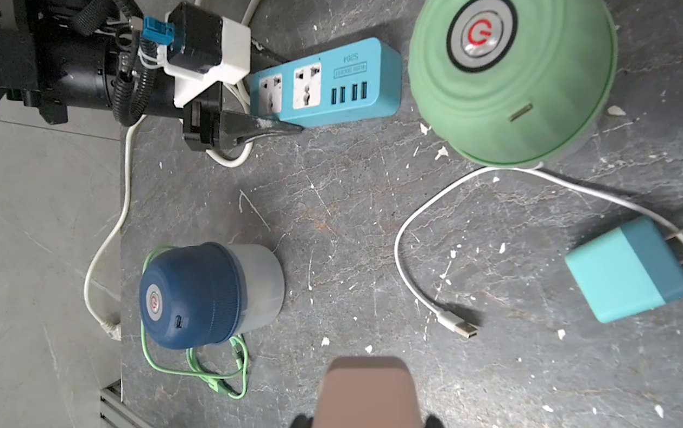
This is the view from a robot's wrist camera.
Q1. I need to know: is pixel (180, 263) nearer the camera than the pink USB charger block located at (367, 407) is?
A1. no

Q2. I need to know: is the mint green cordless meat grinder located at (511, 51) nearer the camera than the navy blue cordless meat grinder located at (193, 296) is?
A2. yes

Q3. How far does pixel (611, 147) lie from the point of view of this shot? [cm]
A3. Estimated at 20.6 centimeters.

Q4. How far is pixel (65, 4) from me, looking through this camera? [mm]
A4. Its depth is about 286 millimeters.

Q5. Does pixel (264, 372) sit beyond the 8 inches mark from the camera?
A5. yes

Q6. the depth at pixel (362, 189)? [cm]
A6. Pixel (362, 189) sits about 32.7 centimeters away.

